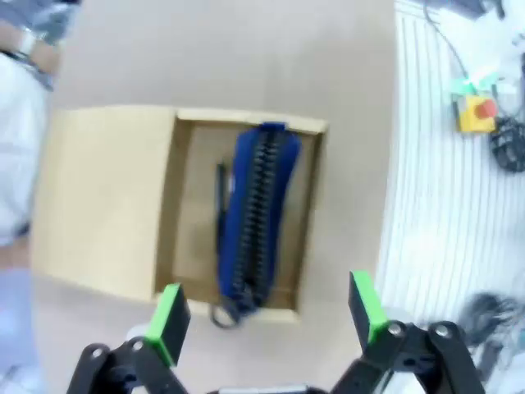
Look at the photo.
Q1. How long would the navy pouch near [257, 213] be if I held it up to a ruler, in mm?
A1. Best guess, 219 mm.

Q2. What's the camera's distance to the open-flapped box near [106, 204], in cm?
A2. It's roughly 33.7 cm from the lens.

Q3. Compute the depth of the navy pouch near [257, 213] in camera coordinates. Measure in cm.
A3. Depth: 31.1 cm.

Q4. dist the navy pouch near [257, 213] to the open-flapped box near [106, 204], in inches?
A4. I get 7.6 in.

